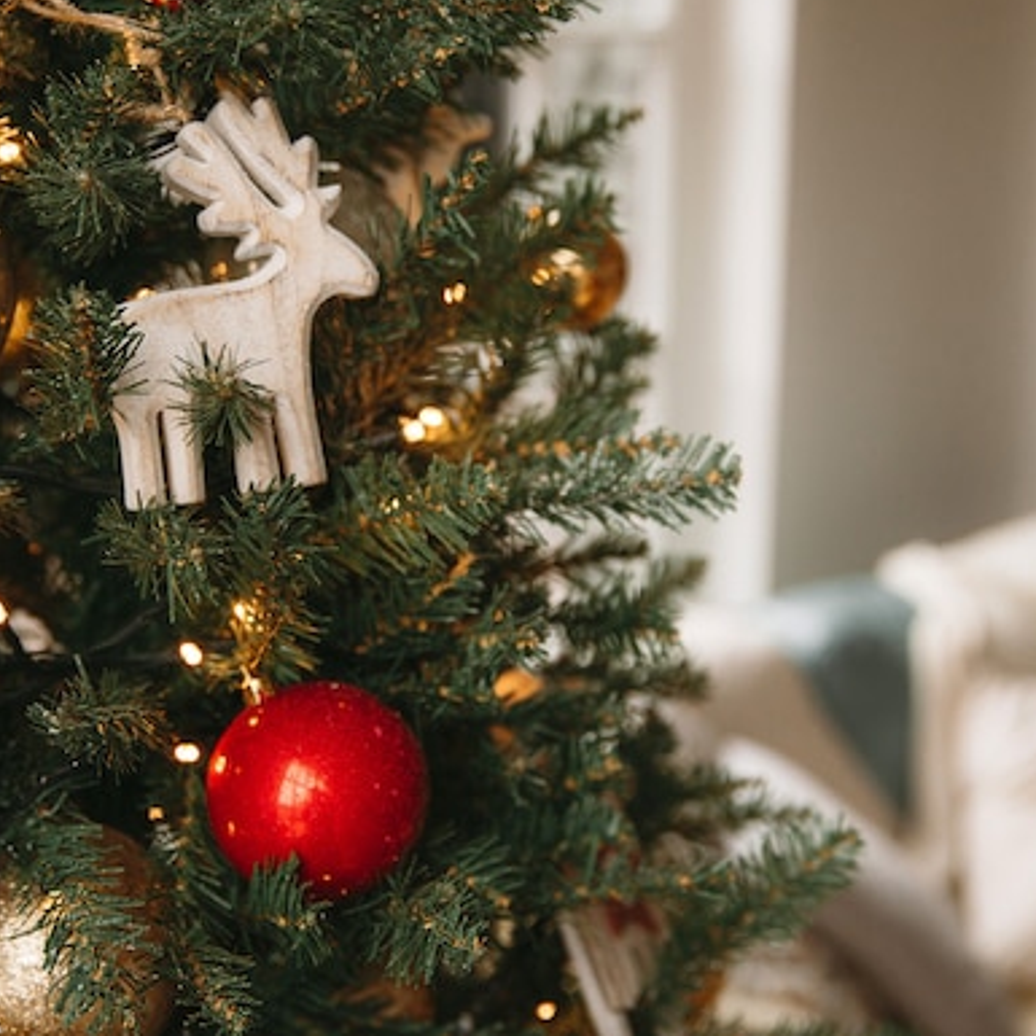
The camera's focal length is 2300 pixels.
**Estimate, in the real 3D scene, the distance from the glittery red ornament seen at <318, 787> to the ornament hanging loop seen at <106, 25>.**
20.9 centimetres

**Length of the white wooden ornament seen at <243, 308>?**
10.8 centimetres

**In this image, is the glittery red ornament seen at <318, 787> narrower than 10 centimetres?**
Yes

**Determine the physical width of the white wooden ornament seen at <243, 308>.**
6.5 centimetres

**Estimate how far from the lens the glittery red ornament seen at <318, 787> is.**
60.6 centimetres

